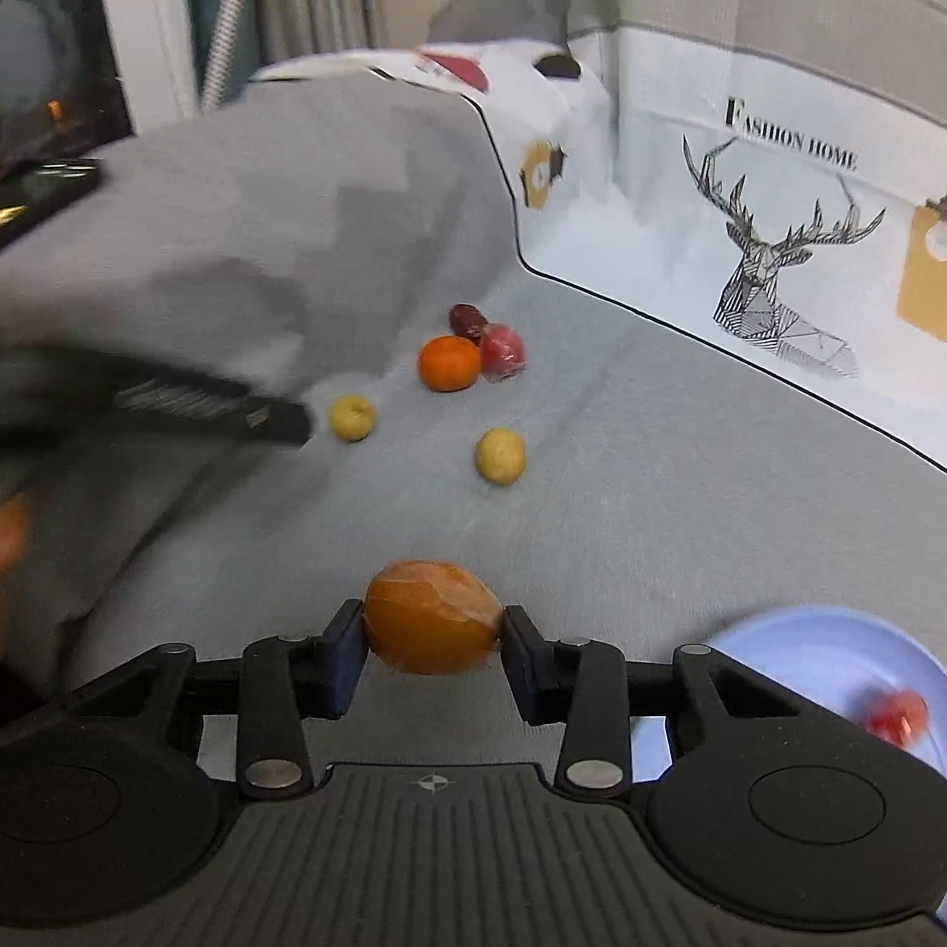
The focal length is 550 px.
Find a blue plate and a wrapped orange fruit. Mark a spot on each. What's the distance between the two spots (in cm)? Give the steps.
Blue plate: pixel (804, 655), depth ≈ 19.0 cm
Wrapped orange fruit: pixel (432, 616), depth ≈ 12.7 cm
Difference across the image ≈ 16.7 cm
Depth difference = 19.0 − 12.7 = 6.3 cm
Straight-line distance = √(difference across the image² + depth difference²) = √(16.7² + 6.3²) = 17.8 cm
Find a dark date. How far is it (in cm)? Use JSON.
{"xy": [465, 318], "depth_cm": 34.8}
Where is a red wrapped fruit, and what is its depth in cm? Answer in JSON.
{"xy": [503, 350], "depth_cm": 31.8}
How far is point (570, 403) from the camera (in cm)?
31.5
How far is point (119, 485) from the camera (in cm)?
21.7
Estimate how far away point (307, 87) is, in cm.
29.4
